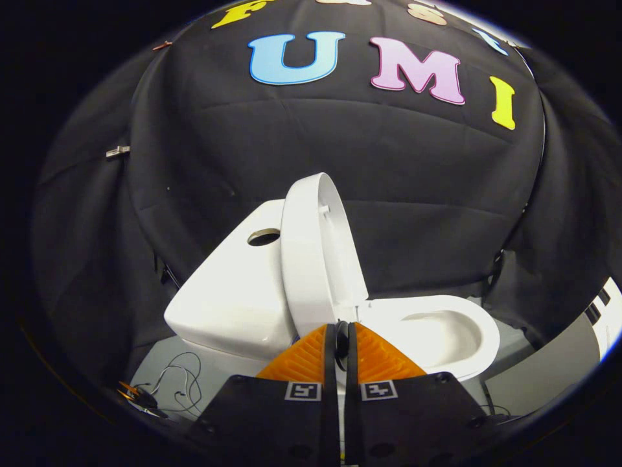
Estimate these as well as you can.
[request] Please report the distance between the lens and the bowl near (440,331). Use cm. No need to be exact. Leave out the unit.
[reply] 52
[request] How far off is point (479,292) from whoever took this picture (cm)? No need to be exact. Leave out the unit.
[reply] 103
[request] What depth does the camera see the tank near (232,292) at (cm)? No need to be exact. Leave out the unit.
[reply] 21
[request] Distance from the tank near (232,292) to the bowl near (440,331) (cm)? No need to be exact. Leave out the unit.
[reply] 65
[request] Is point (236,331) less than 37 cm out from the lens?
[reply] Yes
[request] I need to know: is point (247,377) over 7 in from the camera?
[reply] No
